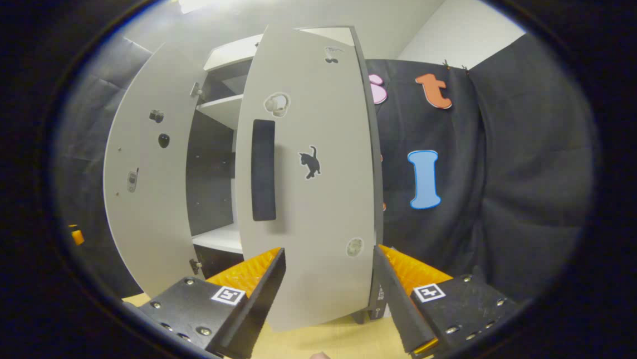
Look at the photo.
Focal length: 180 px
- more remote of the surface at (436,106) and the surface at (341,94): surface at (436,106)
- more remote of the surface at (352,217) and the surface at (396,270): surface at (352,217)
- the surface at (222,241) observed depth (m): 0.427
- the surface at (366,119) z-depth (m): 0.349
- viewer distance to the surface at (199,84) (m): 0.390
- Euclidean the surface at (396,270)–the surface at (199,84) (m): 0.659
